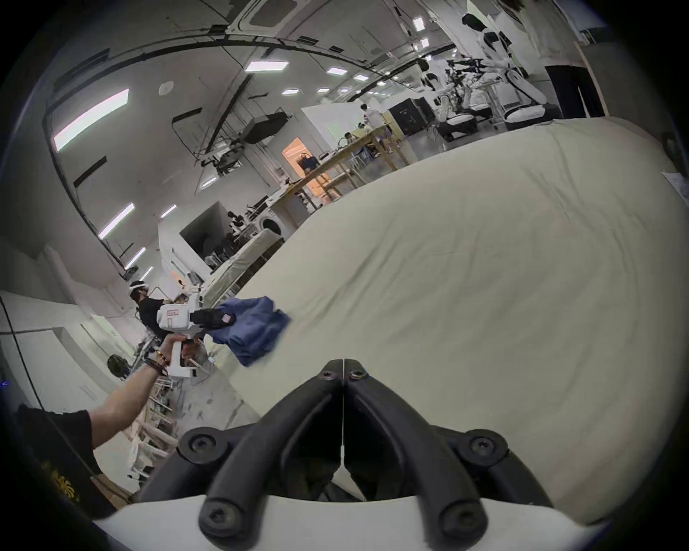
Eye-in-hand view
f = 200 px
Where along the depth axis is point (x=221, y=147), counting from the camera?
[1] 42.0 ft
[2] 65.9 ft
[3] 17.1 ft
[4] 26.8 ft
[3]
Please estimate how far point (x=221, y=147) lies from point (x=301, y=111).
[1] 5.2 ft
[2] 9.8 ft
[3] 2.8 ft
[2]
depth check: point (x=441, y=391) beyond point (x=194, y=222)?
[1] No
[2] Yes
[1]
Which one is deeper in the image, point (x=171, y=247) or point (x=411, y=261)?
[1] point (x=171, y=247)
[2] point (x=411, y=261)
[1]
Point (x=301, y=111) and point (x=311, y=289): which one is nearer to the camera?
[1] point (x=311, y=289)
[2] point (x=301, y=111)
[1]
